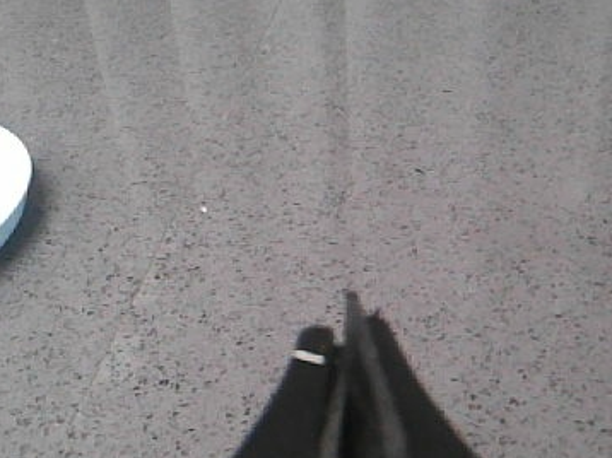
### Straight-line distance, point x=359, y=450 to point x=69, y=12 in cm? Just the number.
64

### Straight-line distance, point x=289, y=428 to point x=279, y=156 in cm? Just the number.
39

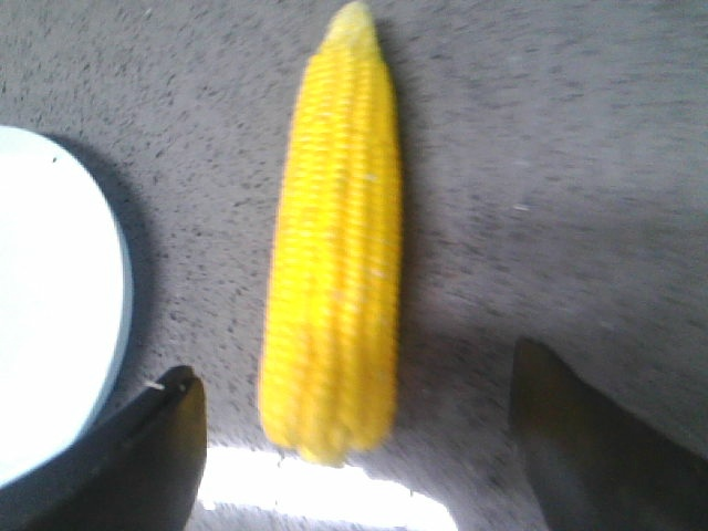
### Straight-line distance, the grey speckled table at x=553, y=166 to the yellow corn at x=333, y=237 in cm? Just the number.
10

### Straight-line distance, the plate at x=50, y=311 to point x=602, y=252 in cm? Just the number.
24

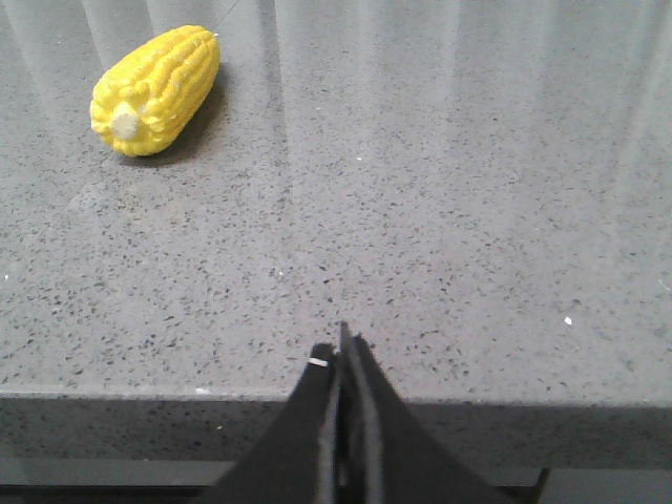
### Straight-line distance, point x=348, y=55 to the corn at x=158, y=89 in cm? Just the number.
22

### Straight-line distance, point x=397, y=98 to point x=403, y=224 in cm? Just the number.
16

